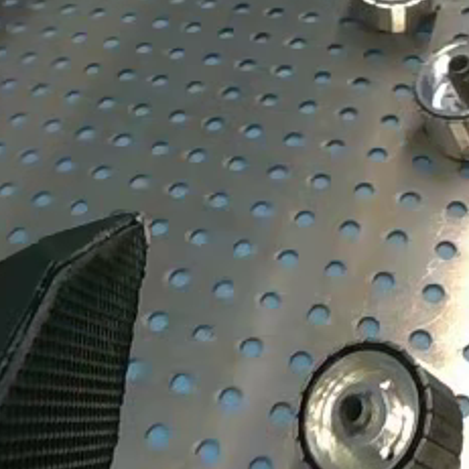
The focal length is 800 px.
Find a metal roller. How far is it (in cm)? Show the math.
Location: (378, 417)
Opposite edges: (303, 393), (460, 458)
Size in pixels = sqrt((460 - 303)**2 + (458 - 393)**2) = 170 px
Physical size ~ 4.1 cm
Depth = focal length * physical size / size in pixels = 800 * 4.1 / 170 = 19.3 cm
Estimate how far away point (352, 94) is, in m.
0.287
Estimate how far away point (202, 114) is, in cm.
28.8
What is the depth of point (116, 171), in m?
0.275
